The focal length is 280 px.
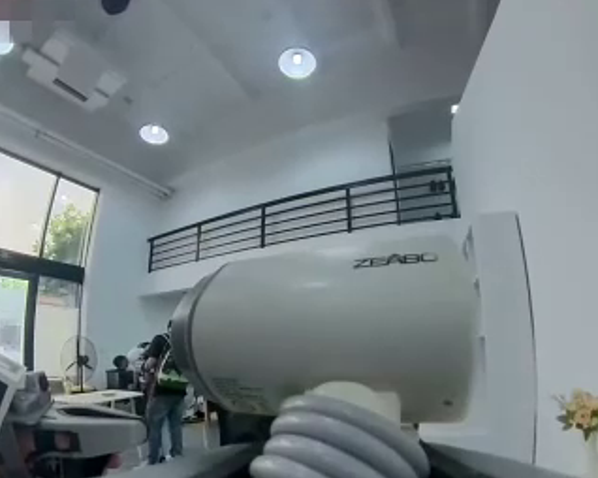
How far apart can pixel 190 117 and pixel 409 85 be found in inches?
149.04

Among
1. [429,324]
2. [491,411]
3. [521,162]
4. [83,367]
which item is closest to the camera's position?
[429,324]

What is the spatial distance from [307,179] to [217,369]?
4.695 meters

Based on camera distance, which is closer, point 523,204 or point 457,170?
point 523,204

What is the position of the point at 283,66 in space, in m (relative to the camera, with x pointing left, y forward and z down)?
(0.261, 3.785, -2.362)

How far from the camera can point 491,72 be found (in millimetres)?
1310

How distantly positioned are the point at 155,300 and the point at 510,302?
6.296 metres

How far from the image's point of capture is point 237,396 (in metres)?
0.107

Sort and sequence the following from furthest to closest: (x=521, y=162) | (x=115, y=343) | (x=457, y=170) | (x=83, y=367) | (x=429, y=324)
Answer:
1. (x=115, y=343)
2. (x=83, y=367)
3. (x=457, y=170)
4. (x=521, y=162)
5. (x=429, y=324)

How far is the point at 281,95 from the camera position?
496.5cm

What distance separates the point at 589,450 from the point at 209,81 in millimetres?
5784

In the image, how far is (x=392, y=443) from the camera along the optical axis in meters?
0.066

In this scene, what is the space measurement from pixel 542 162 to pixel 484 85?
3.075 ft

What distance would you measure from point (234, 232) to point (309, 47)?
3.213m

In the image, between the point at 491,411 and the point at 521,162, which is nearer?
the point at 491,411

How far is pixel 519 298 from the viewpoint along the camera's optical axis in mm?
1095

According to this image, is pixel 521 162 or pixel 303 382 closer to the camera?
pixel 303 382

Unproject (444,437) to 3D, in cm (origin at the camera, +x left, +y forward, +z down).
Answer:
(-68.7, 101.2, 92.7)

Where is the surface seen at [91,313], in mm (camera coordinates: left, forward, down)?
(3855, 4591, 1162)

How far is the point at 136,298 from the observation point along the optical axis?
541.4 centimetres

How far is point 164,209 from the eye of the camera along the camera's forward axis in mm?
6109

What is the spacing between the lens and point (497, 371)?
102.3 cm

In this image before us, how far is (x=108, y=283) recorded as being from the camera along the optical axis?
500.4cm
